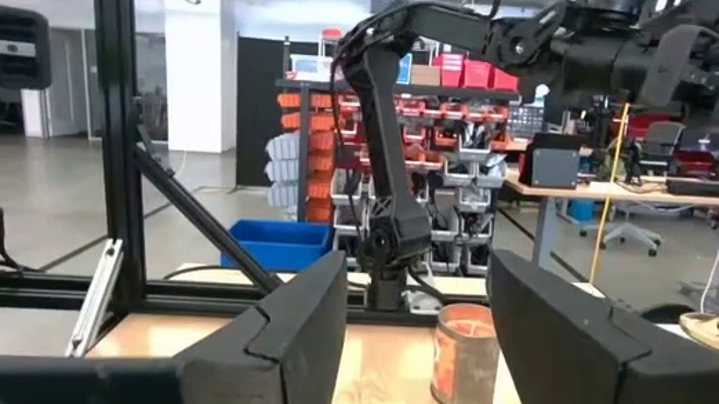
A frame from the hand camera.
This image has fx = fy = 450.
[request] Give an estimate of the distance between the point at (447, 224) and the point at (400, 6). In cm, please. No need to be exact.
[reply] 182 cm
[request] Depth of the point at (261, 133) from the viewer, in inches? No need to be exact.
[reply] 165 in
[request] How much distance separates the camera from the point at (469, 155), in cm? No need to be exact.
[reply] 214 cm
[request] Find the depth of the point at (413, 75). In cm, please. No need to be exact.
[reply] 214 cm
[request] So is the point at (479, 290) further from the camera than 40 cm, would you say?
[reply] yes
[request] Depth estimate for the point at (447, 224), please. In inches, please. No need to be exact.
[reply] 90 in
